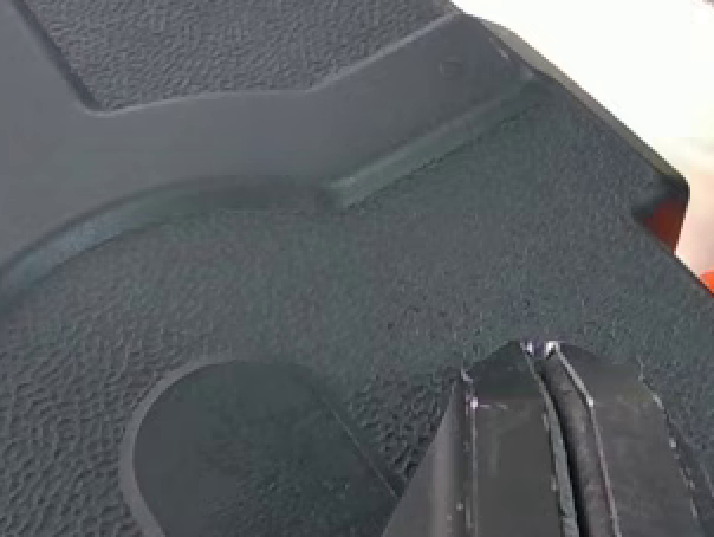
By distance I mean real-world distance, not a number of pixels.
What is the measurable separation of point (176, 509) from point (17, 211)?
0.134ft

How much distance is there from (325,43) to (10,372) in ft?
0.223

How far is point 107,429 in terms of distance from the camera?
9.8 cm

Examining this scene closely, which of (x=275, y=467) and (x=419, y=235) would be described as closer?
(x=275, y=467)

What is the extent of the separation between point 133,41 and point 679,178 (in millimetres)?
80

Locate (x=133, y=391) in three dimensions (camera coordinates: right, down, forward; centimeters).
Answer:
(-2.3, 1.3, 10.1)

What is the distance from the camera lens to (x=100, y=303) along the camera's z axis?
107 millimetres

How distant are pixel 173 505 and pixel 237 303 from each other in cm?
2.6

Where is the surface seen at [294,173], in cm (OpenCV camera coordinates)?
(-0.8, -1.2, 12.0)

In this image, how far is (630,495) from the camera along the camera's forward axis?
0.208ft

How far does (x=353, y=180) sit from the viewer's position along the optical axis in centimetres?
12.0

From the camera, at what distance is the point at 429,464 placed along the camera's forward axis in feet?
0.237

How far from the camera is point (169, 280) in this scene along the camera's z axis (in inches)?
4.30

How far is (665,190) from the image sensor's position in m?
0.127

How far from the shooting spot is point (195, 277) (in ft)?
0.361

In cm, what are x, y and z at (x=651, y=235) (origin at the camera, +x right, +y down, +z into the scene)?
(3.8, -0.4, 11.8)

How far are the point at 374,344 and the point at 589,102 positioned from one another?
0.050m

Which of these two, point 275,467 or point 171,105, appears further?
point 171,105

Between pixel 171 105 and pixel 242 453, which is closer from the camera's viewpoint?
pixel 242 453

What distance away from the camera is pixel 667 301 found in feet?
0.367

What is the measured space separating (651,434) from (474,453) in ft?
0.047
